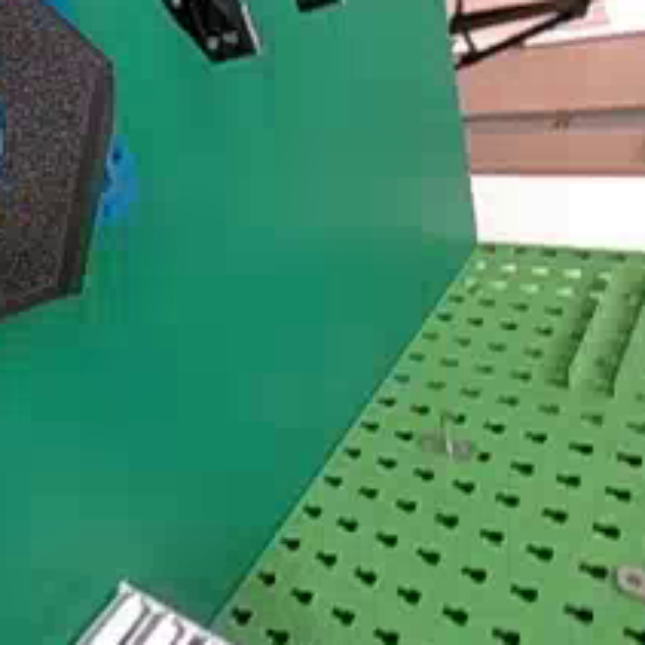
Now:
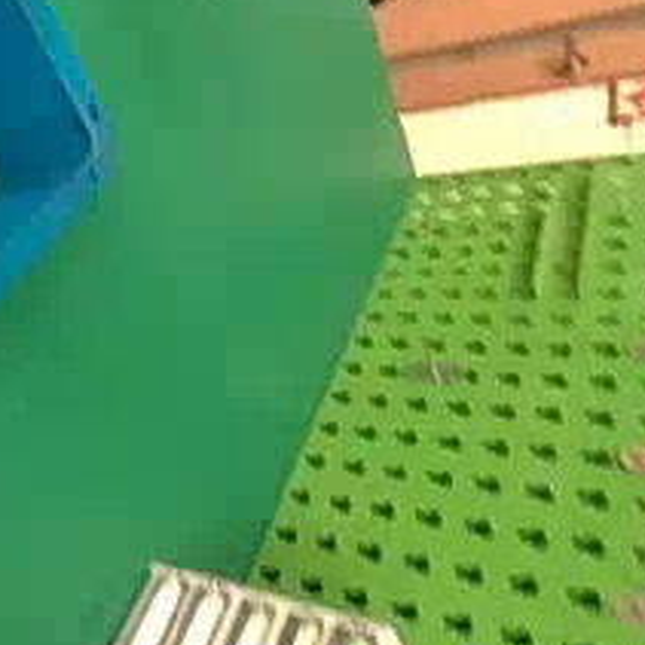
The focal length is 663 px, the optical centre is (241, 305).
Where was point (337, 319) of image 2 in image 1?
[363, 371]
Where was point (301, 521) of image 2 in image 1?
[283, 568]
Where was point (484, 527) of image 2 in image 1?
[461, 616]
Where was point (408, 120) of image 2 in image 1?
[478, 182]
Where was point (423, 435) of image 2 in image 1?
[422, 508]
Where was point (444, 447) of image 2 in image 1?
[440, 525]
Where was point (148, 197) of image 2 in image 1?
[180, 231]
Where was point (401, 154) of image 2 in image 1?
[464, 216]
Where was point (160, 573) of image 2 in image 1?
[127, 591]
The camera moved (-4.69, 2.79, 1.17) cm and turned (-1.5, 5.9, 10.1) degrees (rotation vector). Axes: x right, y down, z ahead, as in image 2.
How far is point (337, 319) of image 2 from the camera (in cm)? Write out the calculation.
Match in image 1: (363, 371)
Lens distortion: small
Corrected for the turn = (363, 371) rotated by (1.5, -5.9, -10.1) degrees = (302, 337)
Disparity in x = 302 - 337 = -35 px
Pixels from centre = 302 - 241 = 61 px
Depth = (focal length * move right - pixels from centre * move ahead) / disparity = (663 * (-4.69) - 61 * 1.17) / (-35) = (-3109.47 - 71.37) / (-35) = -3180.84 / (-35) = 90.9 cm
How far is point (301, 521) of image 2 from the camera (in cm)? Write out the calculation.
Match in image 1: (283, 568)
Lens distortion: small
Corrected for the turn = (283, 568) rotated by (1.5, -5.9, -10.1) degrees = (258, 542)
Disparity in x = 258 - 301 = -43 px
Pixels from centre = 258 - 241 = 17 px
Depth = (focal length * move right - pixels from centre * move ahead) / disparity = (663 * (-4.69) - 17 * 1.17) / (-43) = (-3109.47 - 19.89) / (-43) = -3129.36 / (-43) = 72.8 cm
